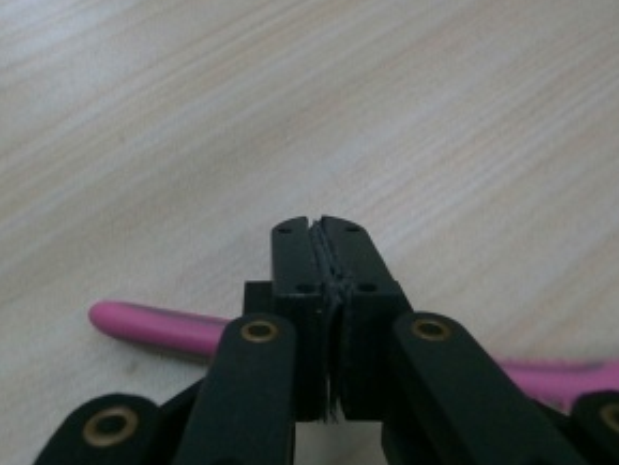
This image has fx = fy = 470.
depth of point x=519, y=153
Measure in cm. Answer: 13.2 cm
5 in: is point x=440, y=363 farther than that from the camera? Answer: no
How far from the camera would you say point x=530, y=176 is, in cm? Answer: 13.0 cm
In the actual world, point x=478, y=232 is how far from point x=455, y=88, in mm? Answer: 46 mm
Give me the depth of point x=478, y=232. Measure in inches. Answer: 4.9 in
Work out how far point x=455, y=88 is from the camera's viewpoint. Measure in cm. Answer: 14.0 cm
